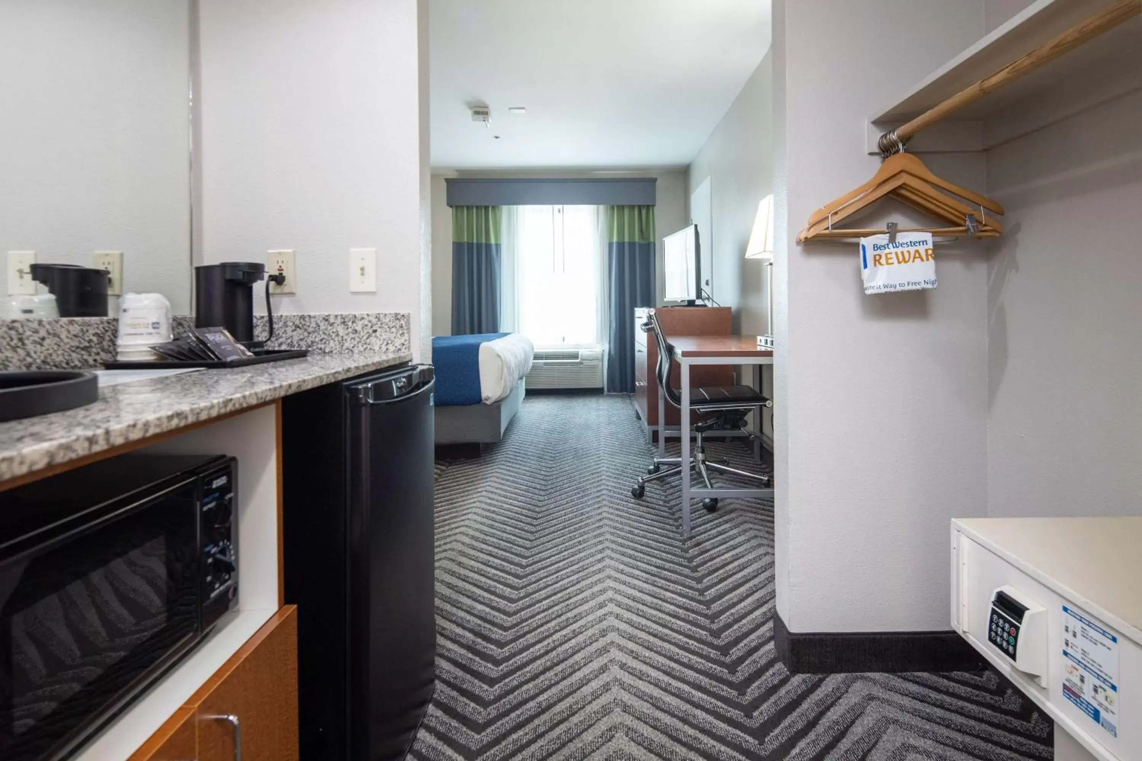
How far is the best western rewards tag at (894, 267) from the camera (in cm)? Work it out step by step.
Edges: (860, 263), (935, 263)
Physical span ≈ 16.8 cm
Apparent span = 935 − 860 = 75 px
Focal length ≈ 550 px
Depth = focal length × physical span / apparent span = 550 × 16.8 / 75 = 123.2 cm
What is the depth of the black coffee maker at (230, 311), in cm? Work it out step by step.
Edges: (249, 262), (249, 349)
Physical span ≈ 20.2 cm
Apparent span = 349 − 262 = 87 px
Depth = focal length × physical span / apparent span = 550 × 20.2 / 87 = 127.7 cm
